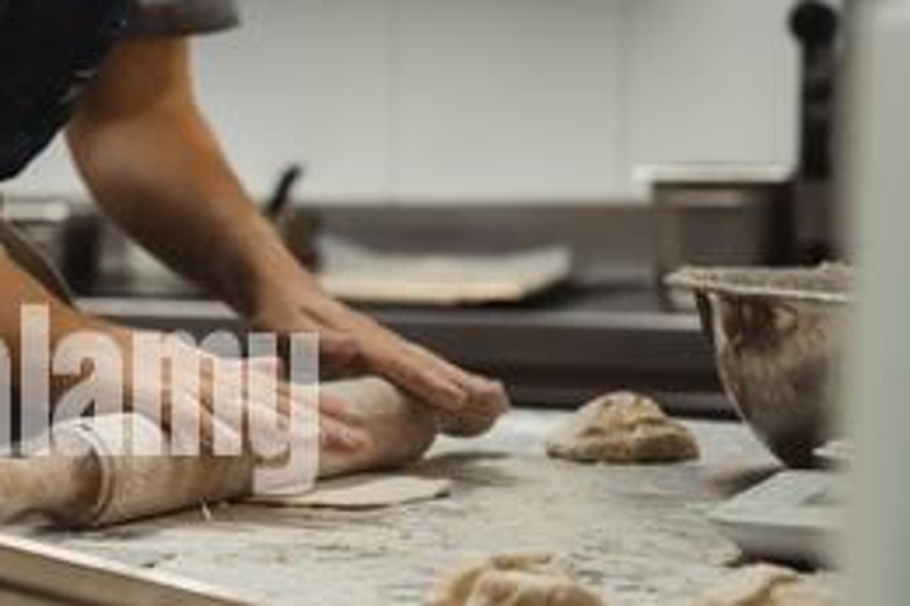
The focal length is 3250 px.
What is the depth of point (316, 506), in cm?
219.4
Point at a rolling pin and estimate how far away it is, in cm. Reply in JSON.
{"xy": [152, 481], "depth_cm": 211.0}
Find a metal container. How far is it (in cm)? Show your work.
Location: (778, 348)
Edge pixels: (747, 271), (813, 464)
Apparent size = sqrt((813 - 747)**2 + (464 - 271)**2) = 204 px
Real size ~ 13.8 cm
Depth = focal length * real size / apparent size = 3250 * 13.8 / 204 = 219.9 cm
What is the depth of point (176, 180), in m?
2.742
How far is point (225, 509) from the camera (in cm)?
219.5
